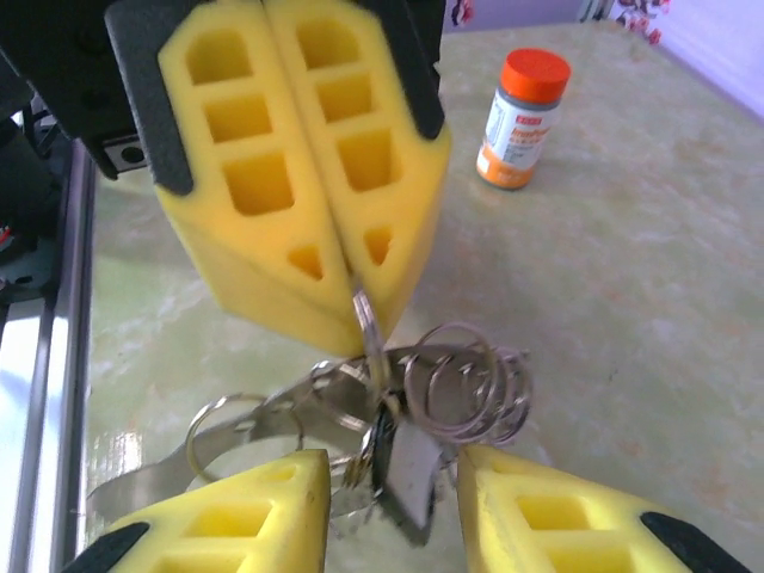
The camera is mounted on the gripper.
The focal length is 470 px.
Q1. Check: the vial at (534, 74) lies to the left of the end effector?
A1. no

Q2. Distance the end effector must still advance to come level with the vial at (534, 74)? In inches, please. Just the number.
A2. 12.4

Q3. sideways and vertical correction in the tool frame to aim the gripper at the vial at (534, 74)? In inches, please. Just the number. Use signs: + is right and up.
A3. [4.4, 2.8]

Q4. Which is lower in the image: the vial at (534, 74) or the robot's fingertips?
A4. the robot's fingertips

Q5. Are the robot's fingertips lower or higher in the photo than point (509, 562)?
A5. higher

